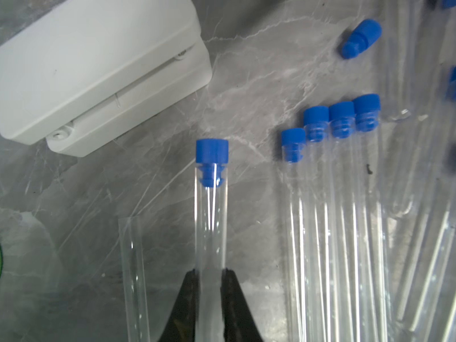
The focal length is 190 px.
| the blue stopper at [366, 33] grip opening | 0.015m |
